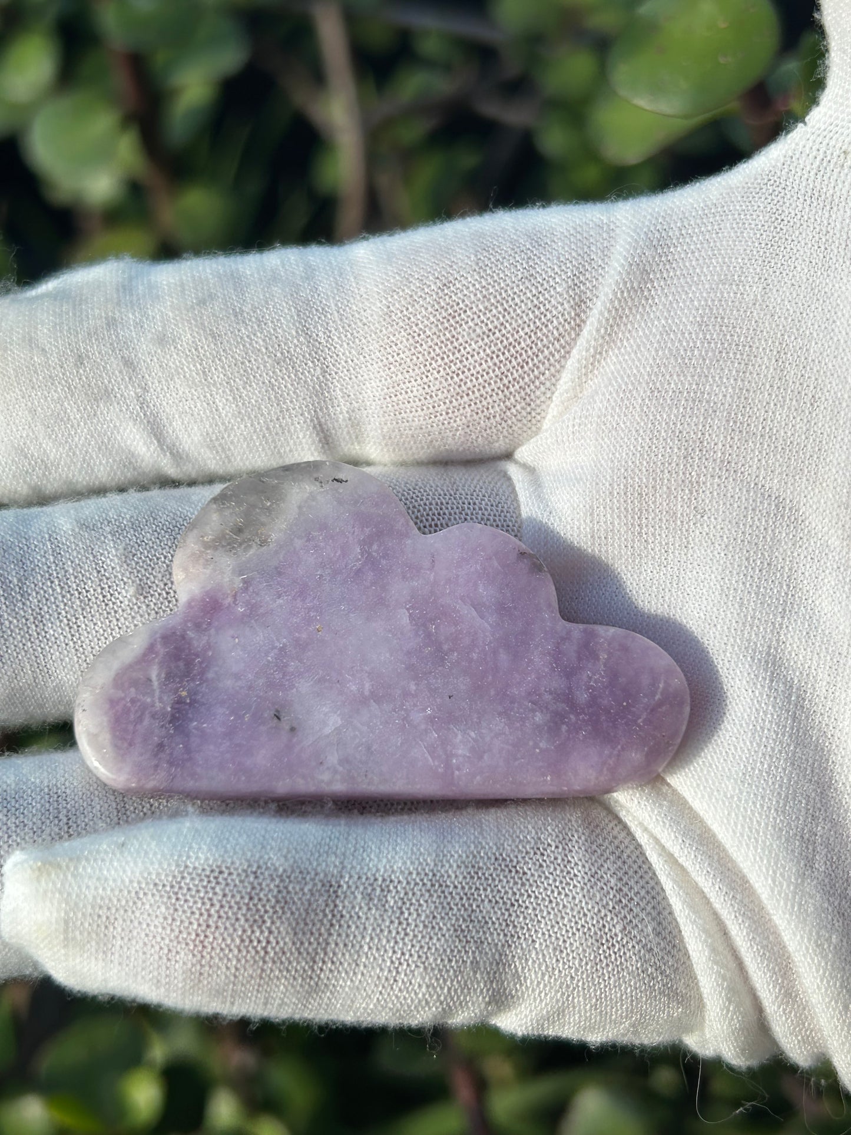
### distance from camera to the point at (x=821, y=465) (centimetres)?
18.0

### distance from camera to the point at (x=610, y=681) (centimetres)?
17.6

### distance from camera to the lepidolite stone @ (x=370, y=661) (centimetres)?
17.5

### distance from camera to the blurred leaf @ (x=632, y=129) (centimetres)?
21.5

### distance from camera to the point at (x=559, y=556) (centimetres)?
18.8

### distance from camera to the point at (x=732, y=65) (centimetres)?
19.6

